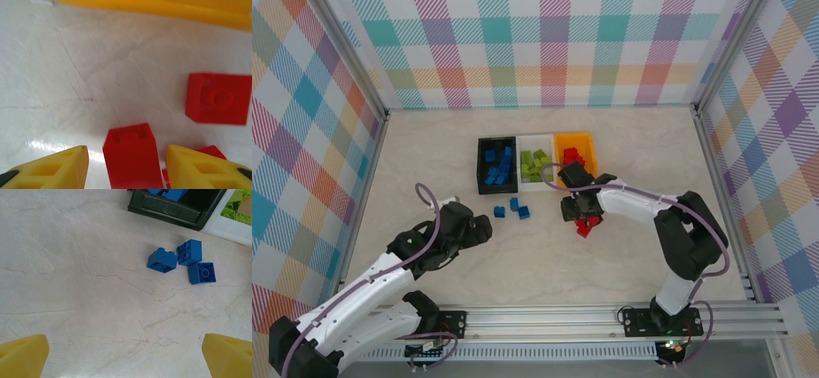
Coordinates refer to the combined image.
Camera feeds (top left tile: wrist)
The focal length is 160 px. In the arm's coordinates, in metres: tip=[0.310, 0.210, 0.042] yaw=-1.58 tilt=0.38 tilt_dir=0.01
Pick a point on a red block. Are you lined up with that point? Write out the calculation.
Red block: pixel (132, 163)
Going straight down, the gripper lands at: (126, 153)
Offset right in the image ≈ 0.003 m
Offset up in the image ≈ -0.006 m
Image right, in the arm's axes = (cos(yaw), sin(yaw)) = (cos(-1.58), sin(-1.58)) = (-0.009, -1.000)
Image up, in the arm's axes = (-sin(yaw), cos(yaw)) = (1.000, -0.009)
Move = offset right * image right + offset up * image up = 0.003 * (-0.009, -1.000) + (-0.006) * (1.000, -0.009) = (-0.006, -0.003) m
Goal = tip + move = (0.310, 0.210) + (-0.006, -0.003) = (0.304, 0.207) m
Length of the move = sqrt((-0.006)^2 + (-0.003)^2) = 0.007 m
Lined up (within 0.02 m)? 0.007 < 0.02, so yes
